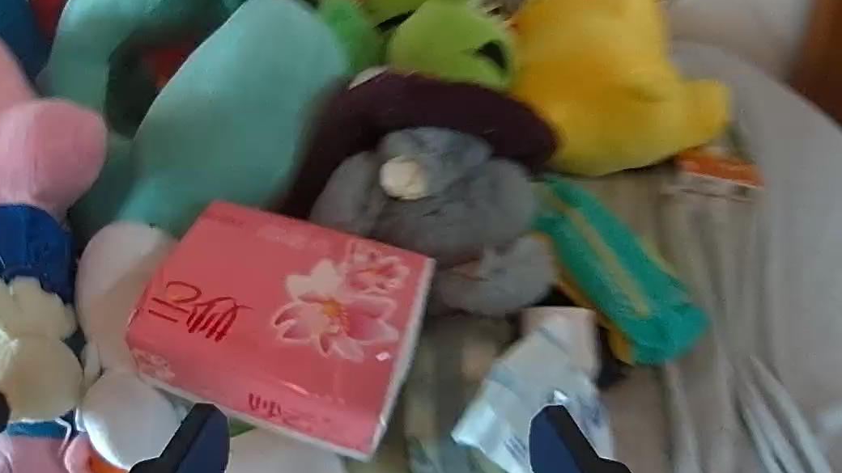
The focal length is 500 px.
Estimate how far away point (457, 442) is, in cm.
20.2
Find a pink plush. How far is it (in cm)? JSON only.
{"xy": [8, 142], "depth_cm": 20.0}
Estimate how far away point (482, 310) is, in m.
0.226
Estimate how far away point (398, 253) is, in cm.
22.9
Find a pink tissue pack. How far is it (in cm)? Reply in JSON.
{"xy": [269, 318], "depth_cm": 19.5}
